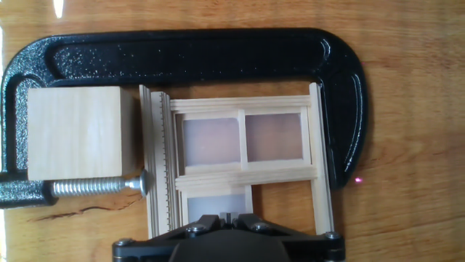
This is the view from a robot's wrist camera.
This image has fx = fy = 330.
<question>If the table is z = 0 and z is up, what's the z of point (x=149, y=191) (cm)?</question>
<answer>approximately 2 cm</answer>
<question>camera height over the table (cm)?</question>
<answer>approximately 29 cm</answer>
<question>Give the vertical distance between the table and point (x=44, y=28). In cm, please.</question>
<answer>approximately 0 cm</answer>
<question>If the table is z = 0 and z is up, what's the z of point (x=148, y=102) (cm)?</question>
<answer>approximately 2 cm</answer>
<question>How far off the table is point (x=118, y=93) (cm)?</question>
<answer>approximately 6 cm</answer>
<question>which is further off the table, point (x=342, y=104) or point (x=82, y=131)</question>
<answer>point (x=82, y=131)</answer>
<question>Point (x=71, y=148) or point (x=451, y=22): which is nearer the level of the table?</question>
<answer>point (x=451, y=22)</answer>
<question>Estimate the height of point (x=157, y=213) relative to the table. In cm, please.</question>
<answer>approximately 2 cm</answer>
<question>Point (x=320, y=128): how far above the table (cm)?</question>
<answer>approximately 2 cm</answer>
